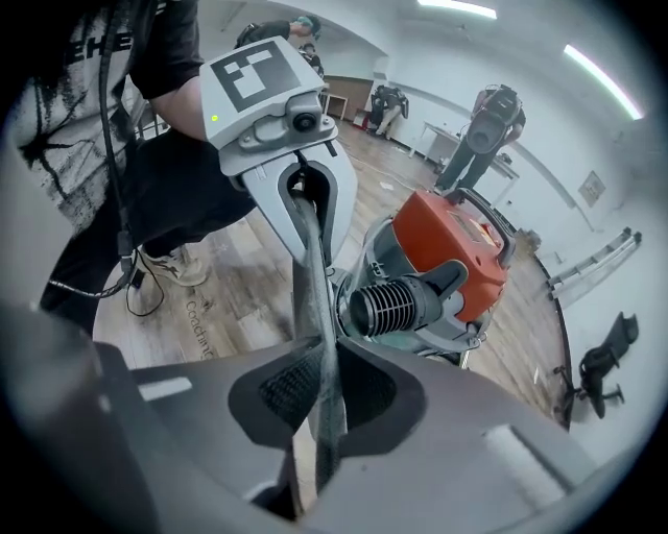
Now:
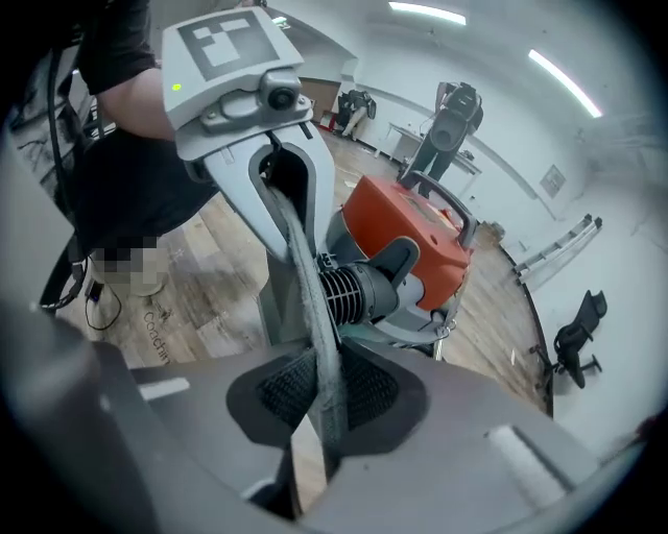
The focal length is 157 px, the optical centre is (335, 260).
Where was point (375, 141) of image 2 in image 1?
[409, 140]
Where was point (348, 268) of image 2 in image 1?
[402, 281]
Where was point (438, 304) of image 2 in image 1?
[474, 316]
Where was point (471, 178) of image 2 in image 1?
[508, 183]
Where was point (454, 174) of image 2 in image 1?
[491, 178]
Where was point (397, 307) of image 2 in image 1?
[439, 317]
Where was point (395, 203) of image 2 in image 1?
[445, 223]
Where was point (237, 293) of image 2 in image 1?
[278, 288]
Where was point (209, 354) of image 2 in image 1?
[248, 343]
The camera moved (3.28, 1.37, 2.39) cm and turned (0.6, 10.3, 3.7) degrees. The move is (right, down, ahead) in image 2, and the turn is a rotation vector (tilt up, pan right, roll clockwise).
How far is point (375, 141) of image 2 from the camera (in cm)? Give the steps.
Match in image 1: (409, 140)
Lens distortion: too large to triangulate
Depth ≈ 334.0 cm
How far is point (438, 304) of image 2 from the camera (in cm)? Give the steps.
Match in image 1: (474, 316)
Lens distortion: too large to triangulate
Depth ≈ 18.8 cm
